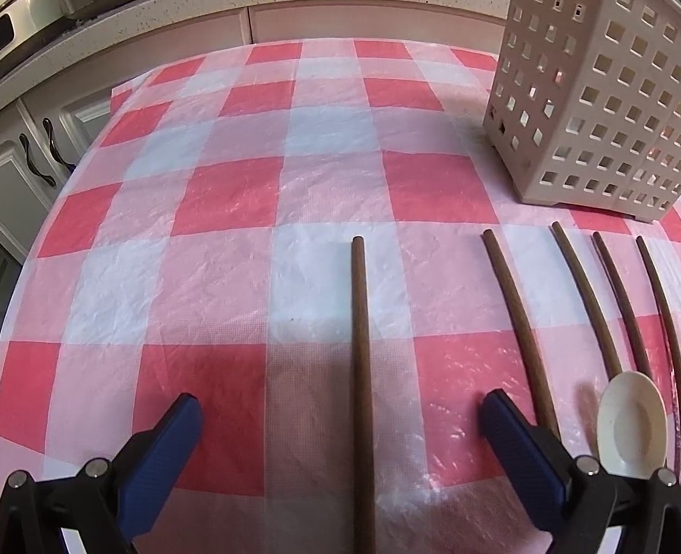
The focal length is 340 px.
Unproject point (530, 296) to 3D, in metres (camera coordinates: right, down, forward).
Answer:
(0.086, 0.007, 0.135)

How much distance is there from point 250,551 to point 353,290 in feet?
0.354

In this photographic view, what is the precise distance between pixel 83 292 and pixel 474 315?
0.190m

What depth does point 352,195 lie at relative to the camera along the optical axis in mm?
167

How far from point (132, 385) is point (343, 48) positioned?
0.353 meters

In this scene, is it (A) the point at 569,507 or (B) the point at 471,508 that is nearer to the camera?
(A) the point at 569,507

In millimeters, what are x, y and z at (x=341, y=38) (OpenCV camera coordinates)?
(1, -277, 318)

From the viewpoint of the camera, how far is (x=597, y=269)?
0.469 feet

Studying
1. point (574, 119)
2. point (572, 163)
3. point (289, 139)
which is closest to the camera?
point (574, 119)

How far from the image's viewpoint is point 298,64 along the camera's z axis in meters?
0.271

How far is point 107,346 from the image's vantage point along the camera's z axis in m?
0.123

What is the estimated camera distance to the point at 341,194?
0.167 metres

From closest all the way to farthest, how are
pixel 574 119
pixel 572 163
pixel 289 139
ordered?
pixel 574 119 < pixel 572 163 < pixel 289 139

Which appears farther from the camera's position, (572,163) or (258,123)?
(258,123)

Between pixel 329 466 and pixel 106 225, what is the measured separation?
178 millimetres

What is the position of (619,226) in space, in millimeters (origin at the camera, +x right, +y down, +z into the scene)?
(184, -38, 163)

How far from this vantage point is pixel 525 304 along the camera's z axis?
133mm

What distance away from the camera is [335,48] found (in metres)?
0.298

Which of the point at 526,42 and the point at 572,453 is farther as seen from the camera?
the point at 526,42

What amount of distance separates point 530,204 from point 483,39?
0.294m

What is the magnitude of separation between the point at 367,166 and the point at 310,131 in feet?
0.168

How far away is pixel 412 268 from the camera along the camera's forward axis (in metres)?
0.142

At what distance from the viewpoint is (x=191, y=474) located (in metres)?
0.096
